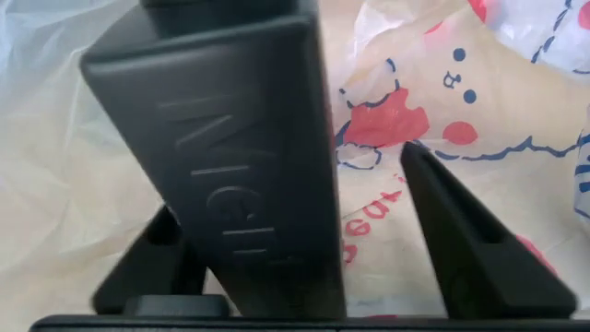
What distance separates the point at x=394, y=21 from the camera in metres? Roughly is fine. The depth is 0.17 metres.
I need to know which of the point at x=513, y=210 and the point at x=396, y=112 is farther from the camera. the point at x=396, y=112
Please give distance of the point at x=495, y=195 from the point at x=107, y=191. [metres] Roughly is fine. It comes to 0.17 metres.
Along the viewing direction, how far away is the point at x=107, y=191 in metres? Roughly is fine. About 0.13 metres from the camera.
Let me know the depth of the point at x=557, y=194. [metres] Roughly is fine. Maybe 0.13 metres.
